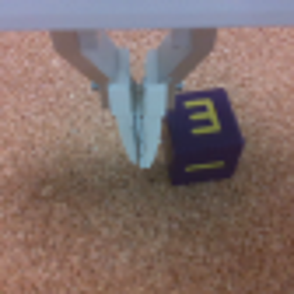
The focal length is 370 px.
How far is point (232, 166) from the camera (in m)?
0.189
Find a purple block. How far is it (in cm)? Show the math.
Position in the image: (208, 141)
Endpoints: (206, 92), (206, 180)
Span in pixels = 180 − 92 = 88 px
Actual span ≈ 4.5 cm
Distance from the camera = focal length × actual span ÷ span in pixels = 370 × 4.5 ÷ 88 = 18.9 cm
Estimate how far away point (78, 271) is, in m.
0.175
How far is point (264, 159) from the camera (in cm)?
20.8
